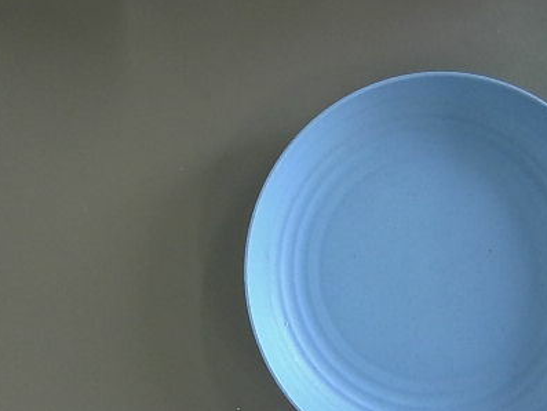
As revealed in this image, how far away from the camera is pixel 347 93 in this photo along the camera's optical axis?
396 millimetres

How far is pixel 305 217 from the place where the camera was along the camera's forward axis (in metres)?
0.382

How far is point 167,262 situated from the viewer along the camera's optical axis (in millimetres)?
383

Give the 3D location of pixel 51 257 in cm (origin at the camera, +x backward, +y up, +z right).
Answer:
(-37.7, -3.1, -13.2)

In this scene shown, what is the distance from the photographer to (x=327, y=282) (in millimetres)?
386

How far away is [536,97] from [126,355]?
282 mm

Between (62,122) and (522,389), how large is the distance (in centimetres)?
31.8

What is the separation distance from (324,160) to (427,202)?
0.230 feet

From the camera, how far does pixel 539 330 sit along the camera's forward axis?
0.392 m

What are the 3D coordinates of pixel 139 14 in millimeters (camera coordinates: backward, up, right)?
(-388, 117, -82)

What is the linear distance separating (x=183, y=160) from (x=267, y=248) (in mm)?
75

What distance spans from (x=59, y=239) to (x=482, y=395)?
10.56 inches

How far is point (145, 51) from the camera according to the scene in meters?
0.387

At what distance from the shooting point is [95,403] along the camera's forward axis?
0.375 m

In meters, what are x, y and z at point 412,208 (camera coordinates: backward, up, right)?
(-0.392, -0.002, 0.084)

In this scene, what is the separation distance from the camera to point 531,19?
0.404m

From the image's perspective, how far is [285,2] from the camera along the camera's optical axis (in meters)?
0.395

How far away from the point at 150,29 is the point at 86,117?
67mm
